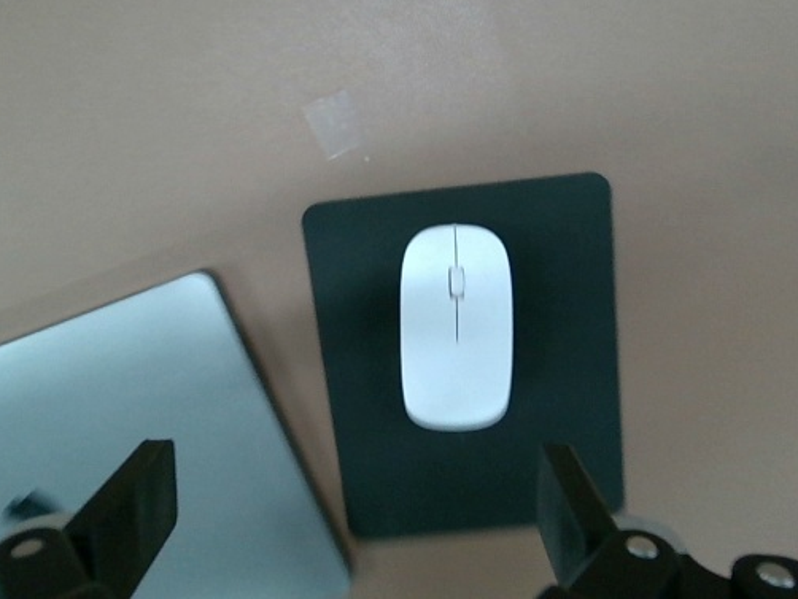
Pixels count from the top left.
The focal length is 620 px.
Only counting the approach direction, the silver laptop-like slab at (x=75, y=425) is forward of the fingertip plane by 17 cm.
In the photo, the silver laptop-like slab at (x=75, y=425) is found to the left of the gripper.
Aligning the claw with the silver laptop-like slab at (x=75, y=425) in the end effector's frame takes 17 cm to the left and 6 cm down.
